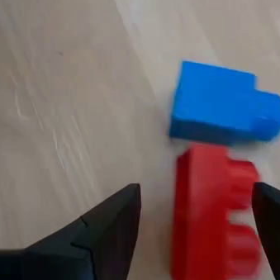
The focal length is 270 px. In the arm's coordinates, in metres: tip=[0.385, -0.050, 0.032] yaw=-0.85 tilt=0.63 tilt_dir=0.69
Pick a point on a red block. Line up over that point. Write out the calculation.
Red block: at (215, 213)
Going straight down, the gripper lands at: (195, 193)
Error right in the picture ≈ 0.008 m
Error up in the picture ≈ -0.009 m
Picture right, in the arm's axes = (cos(yaw), sin(yaw)) = (cos(-0.85), sin(-0.85)) = (0.660, -0.751)
Picture up, in the arm's axes = (-sin(yaw), cos(yaw)) = (0.751, 0.660)
Move = error right × picture right + error up × picture up = 0.008 × (0.660, -0.751) + (-0.009) × (0.751, 0.660) = (-0.001, -0.012) m
Target = tip + move = (0.385, -0.050) + (-0.001, -0.012) = (0.384, -0.062) m
Distance to move = √((-0.001)² + (-0.012)²) = 0.012 m
Already lined up (within 0.02 m)? 0.012 < 0.02, so yes
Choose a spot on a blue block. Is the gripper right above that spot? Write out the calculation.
Blue block: at (223, 111)
Going straight down, the gripper lands at: (195, 193)
Error right in the picture ≈ 0.013 m
Error up in the picture ≈ 0.039 m
Picture right, in the arm's axes = (cos(yaw), sin(yaw)) = (cos(-0.85), sin(-0.85)) = (0.660, -0.751)
Picture up, in the arm's axes = (-sin(yaw), cos(yaw)) = (0.751, 0.660)
Move = error right × picture right + error up × picture up = 0.013 × (0.660, -0.751) + 0.039 × (0.751, 0.660) = (0.038, 0.016) m
Target = tip + move = (0.385, -0.050) + (0.038, 0.016) = (0.423, -0.034) m
Distance to move = √(0.038² + 0.016²) = 0.041 m
Lined up (within 0.02 m)? 0.041 ≥ 0.02, so no
